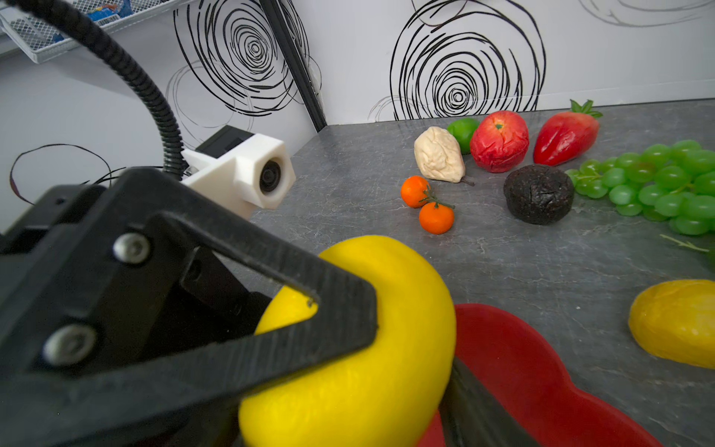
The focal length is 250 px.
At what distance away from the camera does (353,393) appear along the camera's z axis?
0.189ft

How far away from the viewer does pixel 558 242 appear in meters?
0.265

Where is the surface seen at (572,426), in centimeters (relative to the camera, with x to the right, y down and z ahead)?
(13.1, 11.2, 14.6)

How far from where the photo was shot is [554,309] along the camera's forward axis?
22.4 cm

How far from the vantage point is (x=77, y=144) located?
0.452 meters

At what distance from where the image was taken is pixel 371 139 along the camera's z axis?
0.601 m

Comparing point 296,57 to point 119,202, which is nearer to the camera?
point 119,202

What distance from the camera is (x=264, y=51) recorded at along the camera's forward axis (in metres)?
0.673

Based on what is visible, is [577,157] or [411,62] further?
[411,62]

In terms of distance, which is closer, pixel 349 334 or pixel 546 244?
pixel 349 334

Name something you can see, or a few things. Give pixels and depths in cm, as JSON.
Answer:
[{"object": "large yellow lemon", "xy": [368, 371], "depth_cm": 6.0}, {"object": "red fruit bowl", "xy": [522, 368], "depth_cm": 16.9}]

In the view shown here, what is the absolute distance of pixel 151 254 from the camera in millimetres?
68

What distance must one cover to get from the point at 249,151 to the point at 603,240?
0.333 metres

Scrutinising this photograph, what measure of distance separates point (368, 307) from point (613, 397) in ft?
0.760

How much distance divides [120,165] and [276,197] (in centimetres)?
54.3

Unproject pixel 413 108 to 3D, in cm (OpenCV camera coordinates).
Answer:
(16.3, -26.4, 62.8)

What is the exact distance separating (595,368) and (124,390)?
0.278 meters

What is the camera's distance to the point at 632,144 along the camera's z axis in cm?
31.7
